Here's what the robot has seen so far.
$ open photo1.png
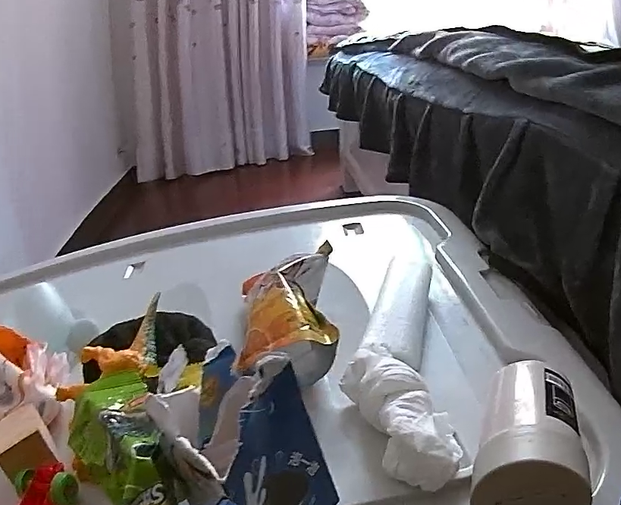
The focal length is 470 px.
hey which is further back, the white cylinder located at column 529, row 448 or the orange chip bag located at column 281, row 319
the orange chip bag
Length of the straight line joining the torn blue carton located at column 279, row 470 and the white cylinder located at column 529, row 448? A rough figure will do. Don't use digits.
nine centimetres
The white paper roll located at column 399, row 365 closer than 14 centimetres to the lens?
nope
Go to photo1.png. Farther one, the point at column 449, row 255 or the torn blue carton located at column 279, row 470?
the point at column 449, row 255
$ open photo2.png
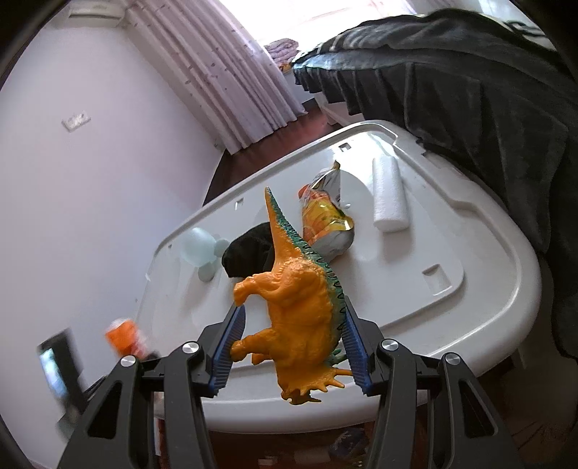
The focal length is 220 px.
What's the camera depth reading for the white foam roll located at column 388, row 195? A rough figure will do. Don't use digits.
twenty-two centimetres
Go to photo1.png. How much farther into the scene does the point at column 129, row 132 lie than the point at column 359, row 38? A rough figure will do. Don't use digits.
seventy-four centimetres
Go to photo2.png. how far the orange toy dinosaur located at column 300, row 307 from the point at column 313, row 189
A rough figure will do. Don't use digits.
eighteen centimetres
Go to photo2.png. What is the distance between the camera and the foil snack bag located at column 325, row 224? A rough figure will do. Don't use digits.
twenty-one centimetres
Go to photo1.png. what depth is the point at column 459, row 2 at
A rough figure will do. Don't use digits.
two hundred twenty-nine centimetres
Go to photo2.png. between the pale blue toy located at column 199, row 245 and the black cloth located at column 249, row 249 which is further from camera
the pale blue toy
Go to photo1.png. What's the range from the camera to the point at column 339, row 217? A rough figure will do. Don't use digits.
fifty-one centimetres
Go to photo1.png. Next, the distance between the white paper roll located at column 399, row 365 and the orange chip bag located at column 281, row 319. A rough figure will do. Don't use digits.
eight centimetres
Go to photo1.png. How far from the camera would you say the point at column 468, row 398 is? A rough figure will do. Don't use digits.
twenty-five centimetres
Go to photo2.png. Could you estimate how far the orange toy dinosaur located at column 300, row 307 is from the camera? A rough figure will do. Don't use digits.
nine centimetres
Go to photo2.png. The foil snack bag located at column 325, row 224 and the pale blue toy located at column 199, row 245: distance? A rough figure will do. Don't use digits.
twenty-two centimetres
